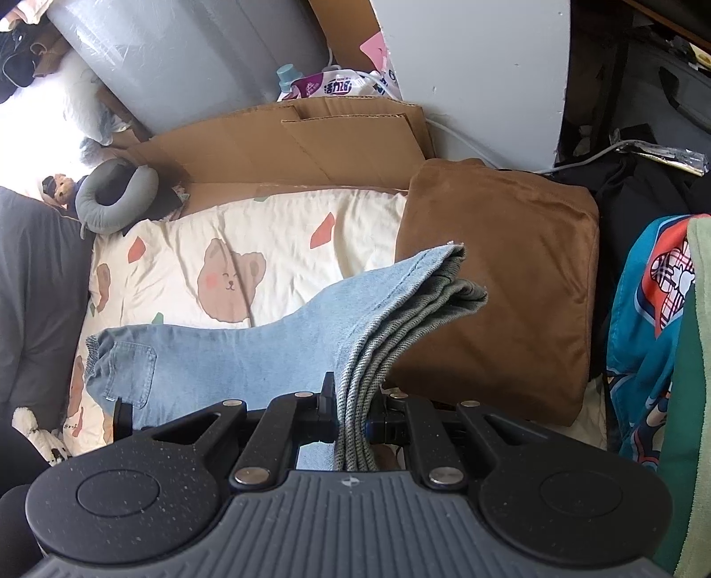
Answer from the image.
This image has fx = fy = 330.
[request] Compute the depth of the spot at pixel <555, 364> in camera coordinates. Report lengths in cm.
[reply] Close to 32.3 cm.
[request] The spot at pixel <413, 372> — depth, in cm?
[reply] It's 38.5 cm away.
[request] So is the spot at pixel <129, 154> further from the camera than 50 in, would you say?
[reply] no
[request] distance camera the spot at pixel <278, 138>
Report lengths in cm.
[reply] Approximately 57.6 cm.
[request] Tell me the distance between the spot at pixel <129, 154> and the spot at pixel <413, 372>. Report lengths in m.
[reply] About 1.001 m apart.
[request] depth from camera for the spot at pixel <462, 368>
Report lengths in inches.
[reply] Roughly 14.1 in.
